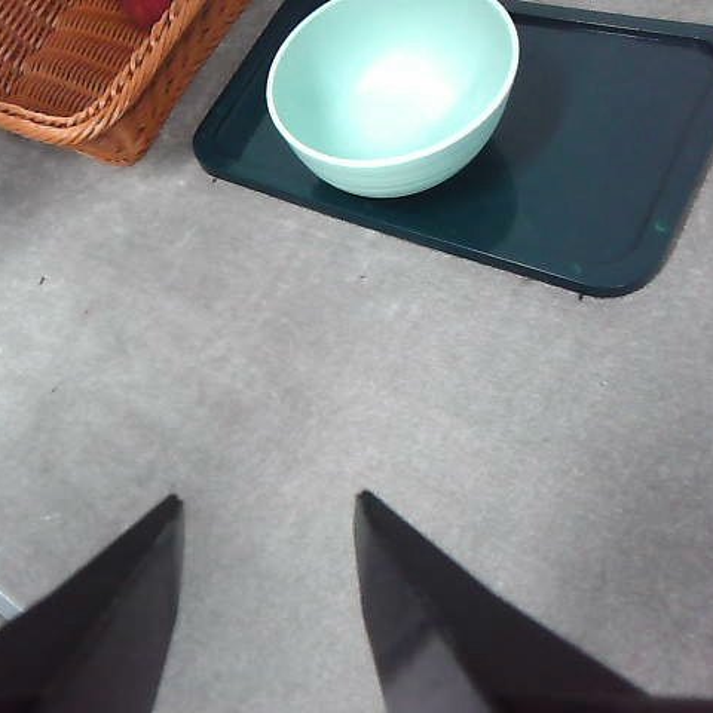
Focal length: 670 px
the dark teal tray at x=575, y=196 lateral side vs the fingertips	right
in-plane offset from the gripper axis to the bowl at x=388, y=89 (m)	right 0.07, up 0.07
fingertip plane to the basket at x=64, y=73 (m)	0.41
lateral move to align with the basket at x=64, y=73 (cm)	left 14
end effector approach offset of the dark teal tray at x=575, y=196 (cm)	23
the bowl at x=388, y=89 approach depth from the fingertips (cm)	31
